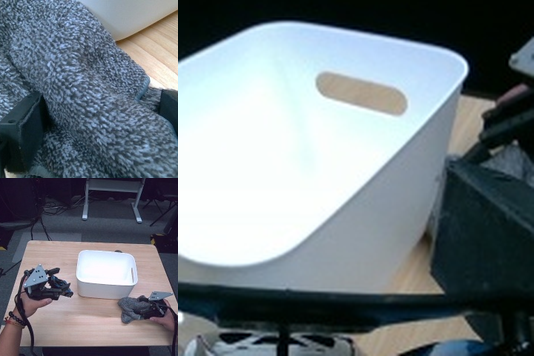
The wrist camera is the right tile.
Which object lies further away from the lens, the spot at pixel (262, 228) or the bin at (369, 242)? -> spot at pixel (262, 228)
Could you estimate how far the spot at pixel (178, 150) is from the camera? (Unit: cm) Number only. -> 37.7
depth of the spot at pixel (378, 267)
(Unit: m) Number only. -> 0.345
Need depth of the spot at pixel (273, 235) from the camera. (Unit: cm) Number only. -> 42.5
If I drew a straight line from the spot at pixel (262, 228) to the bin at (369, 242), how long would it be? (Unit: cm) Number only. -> 15.7
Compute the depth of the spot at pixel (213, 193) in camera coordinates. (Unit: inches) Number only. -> 16.9
